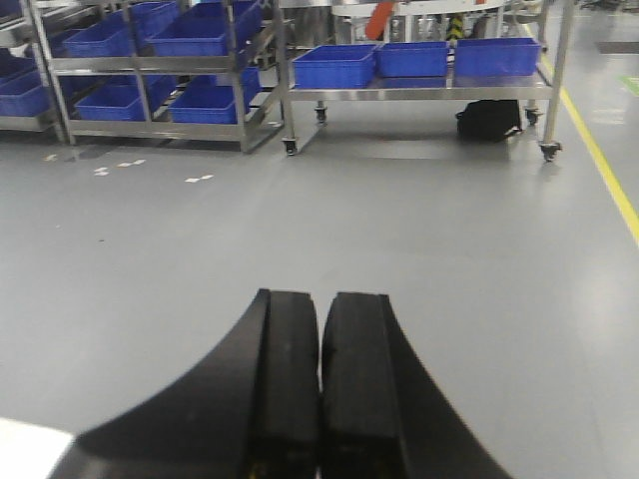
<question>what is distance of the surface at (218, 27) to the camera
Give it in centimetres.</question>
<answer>308.0 centimetres.</answer>
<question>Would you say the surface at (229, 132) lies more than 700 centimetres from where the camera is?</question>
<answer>Nope.</answer>
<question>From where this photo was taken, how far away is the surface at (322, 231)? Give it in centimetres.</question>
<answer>206.1 centimetres.</answer>
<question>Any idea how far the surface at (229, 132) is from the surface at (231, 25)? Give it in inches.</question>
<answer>23.4 inches.</answer>
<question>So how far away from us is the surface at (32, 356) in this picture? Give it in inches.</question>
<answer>58.8 inches.</answer>
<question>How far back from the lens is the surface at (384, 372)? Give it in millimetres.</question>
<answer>87 millimetres.</answer>
